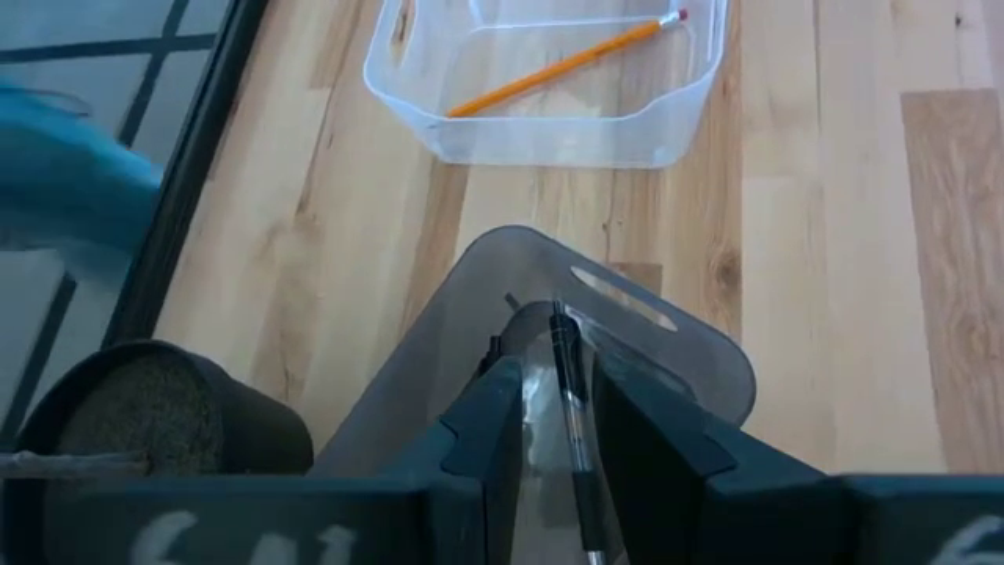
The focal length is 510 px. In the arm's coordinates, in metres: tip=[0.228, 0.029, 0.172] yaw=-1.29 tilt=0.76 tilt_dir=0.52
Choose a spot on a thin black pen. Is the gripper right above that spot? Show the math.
Thin black pen: at (568, 411)
Spot straight below the gripper: (601, 449)
Error right in the picture ≈ -0.016 m
Error up in the picture ≈ 0.019 m
Picture right, in the arm's axes = (cos(yaw), sin(yaw)) = (cos(-1.29), sin(-1.29)) = (0.277, -0.961)
Picture up, in the arm's axes = (-sin(yaw), cos(yaw)) = (0.961, 0.277)
Move = error right · picture right + error up · picture up = -0.016 · (0.277, -0.961) + 0.019 · (0.961, 0.277) = (0.014, 0.021) m
Goal = tip + move = (0.228, 0.029) + (0.014, 0.021) = (0.242, 0.050) m
Distance to move = √(0.014² + 0.021²) = 0.025 m
Lined up (within 0.02 m)? 0.025 ≥ 0.02, so no
